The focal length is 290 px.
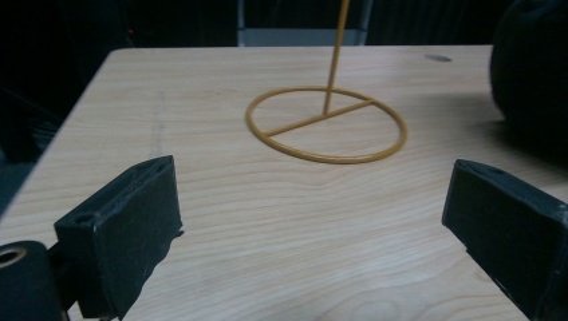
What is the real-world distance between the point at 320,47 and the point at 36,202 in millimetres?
493

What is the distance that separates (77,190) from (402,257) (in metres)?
0.21

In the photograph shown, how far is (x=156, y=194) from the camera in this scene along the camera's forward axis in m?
0.08

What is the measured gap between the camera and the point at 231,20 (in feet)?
5.27

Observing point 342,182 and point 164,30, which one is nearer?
point 342,182

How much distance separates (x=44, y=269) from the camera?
2.07 inches

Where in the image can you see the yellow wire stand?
(326, 125)

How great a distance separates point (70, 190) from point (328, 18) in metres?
1.99

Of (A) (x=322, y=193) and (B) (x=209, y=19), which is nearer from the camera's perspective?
(A) (x=322, y=193)

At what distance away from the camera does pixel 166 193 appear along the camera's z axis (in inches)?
3.30

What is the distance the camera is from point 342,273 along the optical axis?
153 mm

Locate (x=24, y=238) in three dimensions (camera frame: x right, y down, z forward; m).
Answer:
(-0.143, 0.043, 0.160)

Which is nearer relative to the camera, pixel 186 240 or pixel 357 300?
pixel 357 300

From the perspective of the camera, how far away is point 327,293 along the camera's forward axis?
14.3 centimetres

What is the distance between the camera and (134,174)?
0.08 meters

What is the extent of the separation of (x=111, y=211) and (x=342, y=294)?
118 millimetres

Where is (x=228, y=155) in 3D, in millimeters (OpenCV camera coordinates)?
(-45, -4, 235)

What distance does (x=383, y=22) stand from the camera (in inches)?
87.59
